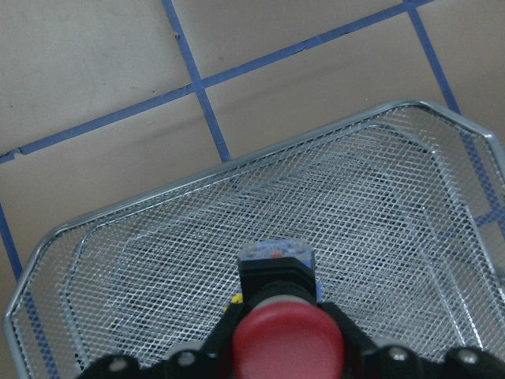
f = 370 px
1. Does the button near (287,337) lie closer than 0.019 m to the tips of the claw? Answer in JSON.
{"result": false}
